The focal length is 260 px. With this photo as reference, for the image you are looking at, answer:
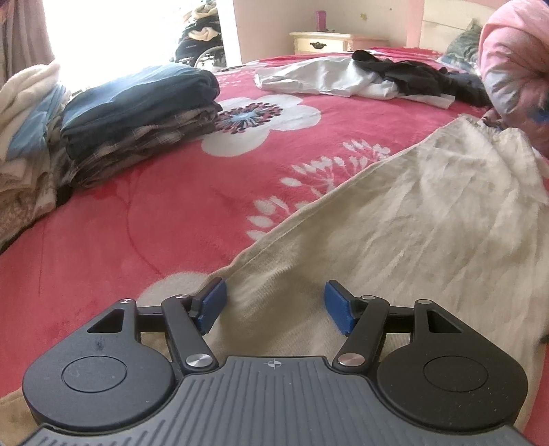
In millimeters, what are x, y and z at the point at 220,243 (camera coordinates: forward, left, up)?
(198, 43, -14)

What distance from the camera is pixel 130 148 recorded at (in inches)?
11.89

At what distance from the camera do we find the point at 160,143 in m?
0.32

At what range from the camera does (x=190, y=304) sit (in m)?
0.10

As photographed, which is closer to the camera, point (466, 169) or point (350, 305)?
point (350, 305)

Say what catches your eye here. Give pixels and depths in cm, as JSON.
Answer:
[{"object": "pink floral bed blanket", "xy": [154, 219], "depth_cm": 22.9}, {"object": "wrinkled beige cotton garment", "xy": [394, 219], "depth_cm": 18.0}]

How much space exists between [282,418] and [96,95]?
48.6 centimetres

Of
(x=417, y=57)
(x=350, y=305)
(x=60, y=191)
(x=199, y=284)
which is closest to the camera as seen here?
(x=350, y=305)

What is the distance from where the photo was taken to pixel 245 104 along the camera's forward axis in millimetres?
444

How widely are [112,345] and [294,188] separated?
0.655ft

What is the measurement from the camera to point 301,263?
0.16m

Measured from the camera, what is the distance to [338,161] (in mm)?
260

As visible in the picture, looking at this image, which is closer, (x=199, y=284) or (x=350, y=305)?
(x=350, y=305)

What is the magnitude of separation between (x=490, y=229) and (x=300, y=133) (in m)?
0.25

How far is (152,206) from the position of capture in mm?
246

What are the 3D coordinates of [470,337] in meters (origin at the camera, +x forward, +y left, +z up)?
(0.061, -0.065, -0.037)

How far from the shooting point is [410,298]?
0.448ft

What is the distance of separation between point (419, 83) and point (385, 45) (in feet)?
4.21
